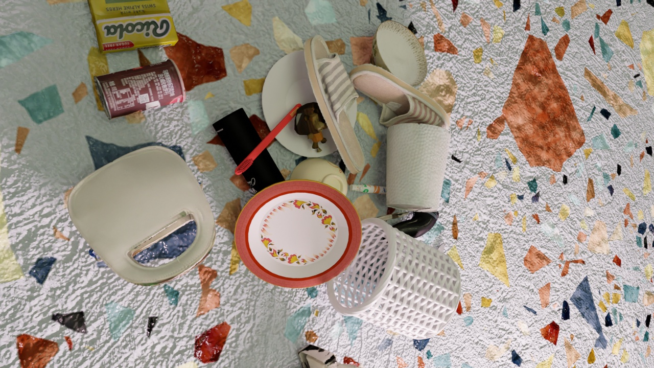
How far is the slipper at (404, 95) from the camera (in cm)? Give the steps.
Edge pixels: (352, 70), (448, 128)
Real size parallel to the image plane: about 23.3 cm
Apparent size = sqrt((448 - 352)^2 + (128 - 70)^2) = 112 px
Focal length: about 470 px
Depth = focal length * real size / apparent size = 470 * 23.3 / 112 = 97.8 cm
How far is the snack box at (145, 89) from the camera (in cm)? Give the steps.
Edge pixels: (99, 98), (182, 79)
Real size parallel to the image plane: about 13.5 cm
Apparent size = sqrt((182 - 99)^2 + (98 - 79)^2) = 85 px
Depth = focal length * real size / apparent size = 470 * 13.5 / 85 = 74.6 cm
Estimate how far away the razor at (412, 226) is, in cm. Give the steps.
Edge pixels: (392, 224), (434, 225)
Real size parallel to the image plane: about 9.1 cm
Apparent size = sqrt((434 - 392)^2 + (225 - 224)^2) = 42 px
Depth = focal length * real size / apparent size = 470 * 9.1 / 42 = 101.8 cm
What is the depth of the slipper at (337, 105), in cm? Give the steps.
Edge pixels: (310, 38), (364, 167)
Real size parallel to the image plane: about 26.6 cm
Apparent size = sqrt((364 - 310)^2 + (167 - 38)^2) = 140 px
Depth = focal length * real size / apparent size = 470 * 26.6 / 140 = 89.3 cm
